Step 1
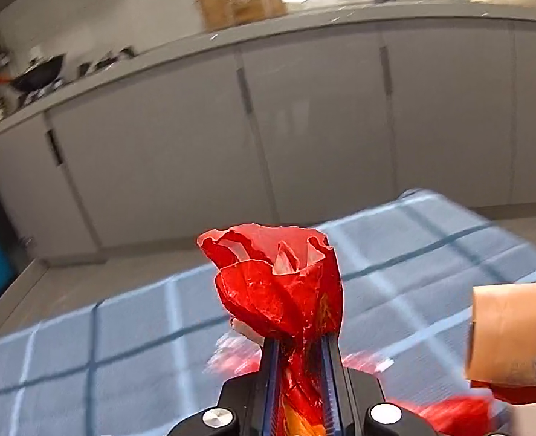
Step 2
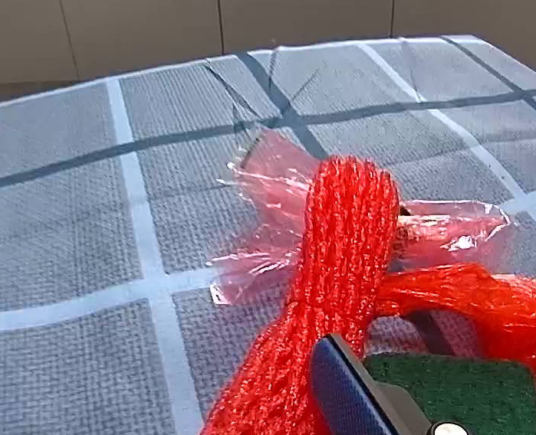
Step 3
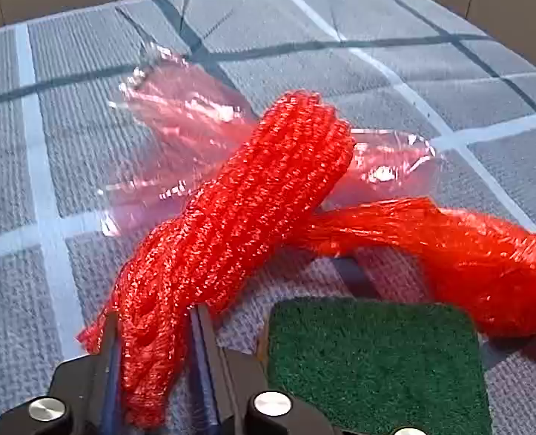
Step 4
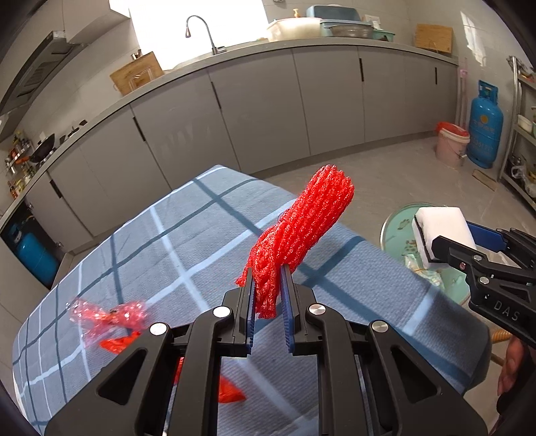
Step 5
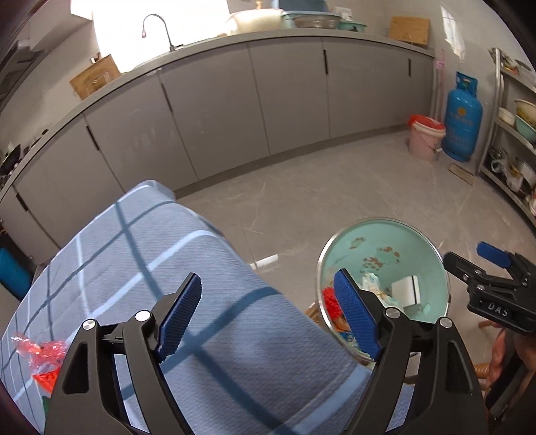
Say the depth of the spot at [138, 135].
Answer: Around 31.6 inches.
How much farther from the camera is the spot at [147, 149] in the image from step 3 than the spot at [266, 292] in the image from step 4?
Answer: 3.6 inches.
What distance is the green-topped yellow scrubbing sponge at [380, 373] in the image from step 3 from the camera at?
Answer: Around 4.7 inches.
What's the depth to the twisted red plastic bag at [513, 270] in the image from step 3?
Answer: Around 5.4 inches.
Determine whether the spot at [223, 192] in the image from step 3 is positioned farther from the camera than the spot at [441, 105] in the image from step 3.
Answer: Nope.
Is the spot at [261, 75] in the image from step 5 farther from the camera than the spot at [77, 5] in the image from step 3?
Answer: Nope.
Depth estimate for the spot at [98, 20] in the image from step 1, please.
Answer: Around 62.2 inches.
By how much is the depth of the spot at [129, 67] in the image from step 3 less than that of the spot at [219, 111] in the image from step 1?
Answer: 36.5 inches.
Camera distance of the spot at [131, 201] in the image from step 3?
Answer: Around 6.7 inches.
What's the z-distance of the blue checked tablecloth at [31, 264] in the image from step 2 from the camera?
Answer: Around 8.0 inches.
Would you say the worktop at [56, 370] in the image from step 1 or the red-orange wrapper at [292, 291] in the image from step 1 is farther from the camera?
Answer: The worktop.
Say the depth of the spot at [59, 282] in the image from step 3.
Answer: Around 5.9 inches.
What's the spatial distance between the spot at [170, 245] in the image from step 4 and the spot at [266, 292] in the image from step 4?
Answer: Around 8.7 inches.
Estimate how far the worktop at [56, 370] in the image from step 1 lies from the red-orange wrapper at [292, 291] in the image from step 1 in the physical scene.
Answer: Around 14.6 inches.
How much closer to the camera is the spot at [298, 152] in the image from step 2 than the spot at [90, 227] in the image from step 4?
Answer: 36.3 inches.
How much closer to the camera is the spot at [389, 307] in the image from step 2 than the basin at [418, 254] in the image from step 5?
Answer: 4.7 inches.
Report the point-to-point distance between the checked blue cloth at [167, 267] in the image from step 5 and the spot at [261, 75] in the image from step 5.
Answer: Around 38.4 inches.
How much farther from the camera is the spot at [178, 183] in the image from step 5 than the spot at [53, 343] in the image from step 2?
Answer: 35.0 inches.
